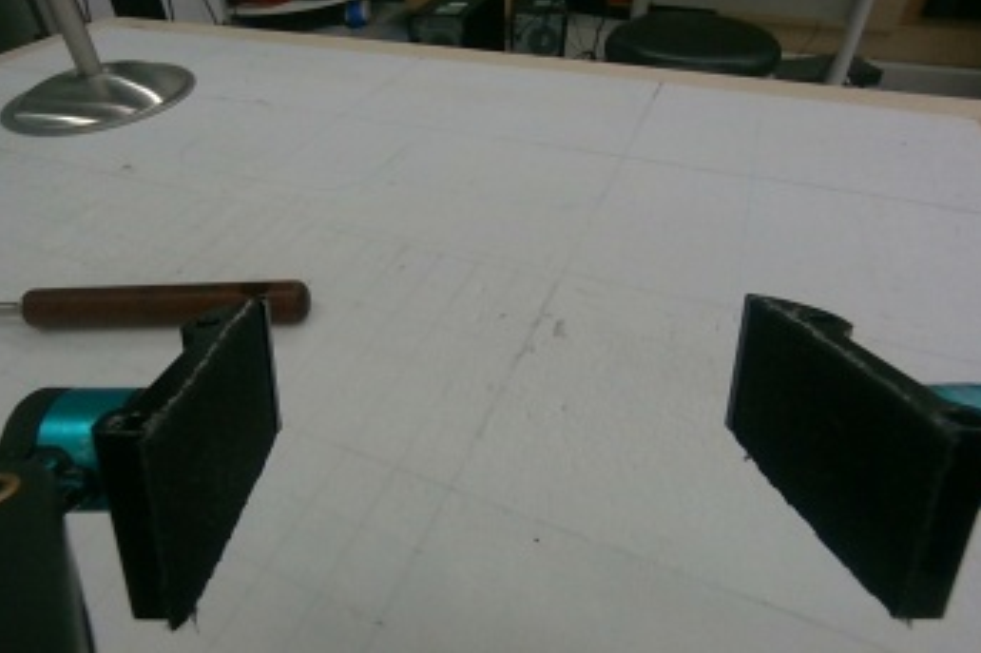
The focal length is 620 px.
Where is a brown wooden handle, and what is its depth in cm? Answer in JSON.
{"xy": [146, 303], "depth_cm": 26.6}
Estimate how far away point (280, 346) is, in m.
0.261
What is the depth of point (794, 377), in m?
0.086
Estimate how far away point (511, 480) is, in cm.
20.5
